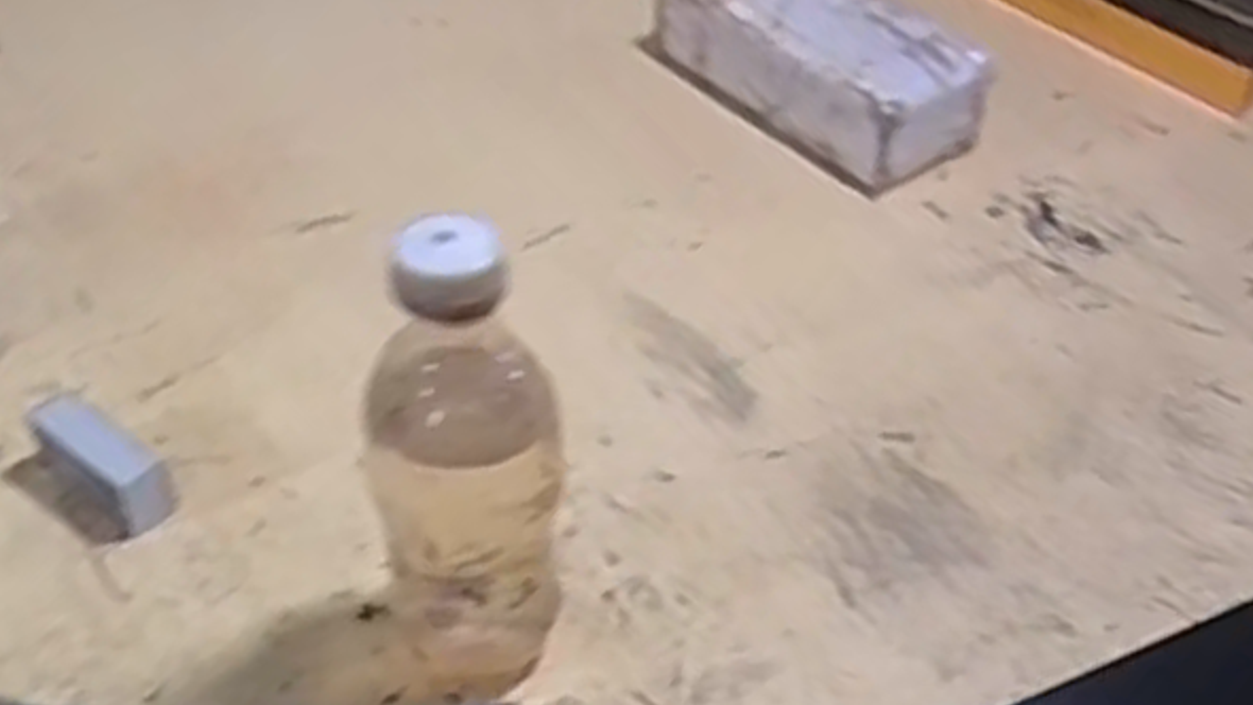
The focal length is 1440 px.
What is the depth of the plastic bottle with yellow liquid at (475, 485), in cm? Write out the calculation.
Opposite edges: (450, 214), (484, 698)
Real size ≈ 19.0 cm
Size in the image = √((484 - 450)² + (698 - 214)²) = 485 px
Distance from the camera = focal length × real size / size in the image = 1440 × 19.0 / 485 = 56.4 cm
